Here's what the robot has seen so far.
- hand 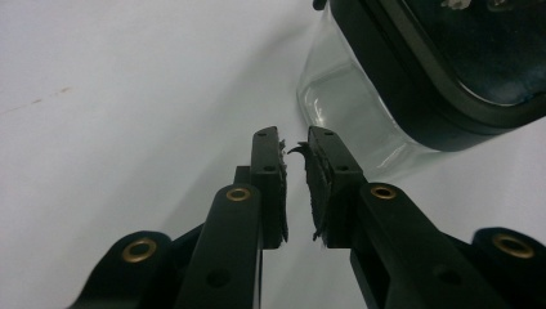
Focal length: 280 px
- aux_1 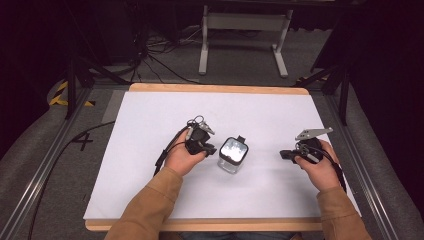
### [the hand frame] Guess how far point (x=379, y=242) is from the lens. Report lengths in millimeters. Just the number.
64

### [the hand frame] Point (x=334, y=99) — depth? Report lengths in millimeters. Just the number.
160

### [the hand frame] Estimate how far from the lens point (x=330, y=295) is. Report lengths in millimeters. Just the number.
130

